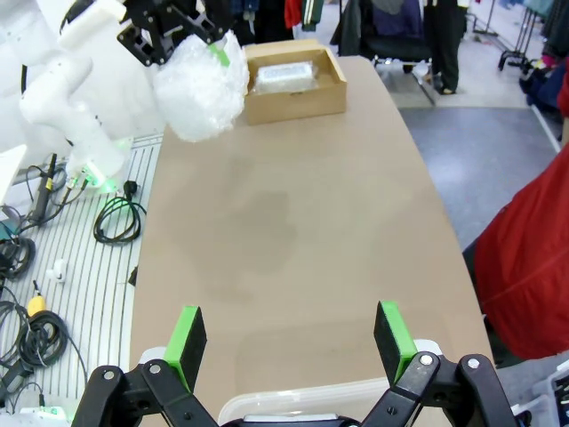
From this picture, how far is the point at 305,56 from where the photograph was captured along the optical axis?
31.83 inches

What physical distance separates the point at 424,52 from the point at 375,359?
7.760 ft

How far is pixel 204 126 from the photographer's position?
1.056ft

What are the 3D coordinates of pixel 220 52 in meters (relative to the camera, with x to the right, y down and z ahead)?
(-0.069, -0.181, 0.313)

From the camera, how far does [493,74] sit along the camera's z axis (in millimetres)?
2491

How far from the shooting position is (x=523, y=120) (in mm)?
2102

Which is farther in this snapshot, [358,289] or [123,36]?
[358,289]

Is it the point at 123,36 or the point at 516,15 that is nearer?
the point at 123,36

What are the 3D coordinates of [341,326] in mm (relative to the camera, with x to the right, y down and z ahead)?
(88, 164, 483)

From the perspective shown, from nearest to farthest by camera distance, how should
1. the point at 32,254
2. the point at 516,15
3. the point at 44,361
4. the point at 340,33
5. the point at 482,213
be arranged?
the point at 44,361 < the point at 32,254 < the point at 482,213 < the point at 340,33 < the point at 516,15

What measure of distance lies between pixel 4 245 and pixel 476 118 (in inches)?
112.86

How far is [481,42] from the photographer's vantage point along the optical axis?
290.1 centimetres

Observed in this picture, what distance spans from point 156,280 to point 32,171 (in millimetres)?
935

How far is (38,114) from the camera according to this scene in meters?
0.61

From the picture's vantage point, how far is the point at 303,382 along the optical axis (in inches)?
17.26

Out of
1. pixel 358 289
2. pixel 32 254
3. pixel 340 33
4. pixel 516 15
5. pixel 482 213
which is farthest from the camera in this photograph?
pixel 516 15

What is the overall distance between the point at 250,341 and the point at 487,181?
192.2cm

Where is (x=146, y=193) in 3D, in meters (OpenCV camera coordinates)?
(-0.388, -0.076, 0.850)

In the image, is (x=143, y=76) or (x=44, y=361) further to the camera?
(x=143, y=76)

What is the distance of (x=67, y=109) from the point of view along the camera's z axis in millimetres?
673

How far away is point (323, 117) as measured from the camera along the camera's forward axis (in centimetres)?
75.6

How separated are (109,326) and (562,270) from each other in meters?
0.90

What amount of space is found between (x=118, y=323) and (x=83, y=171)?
47.1cm
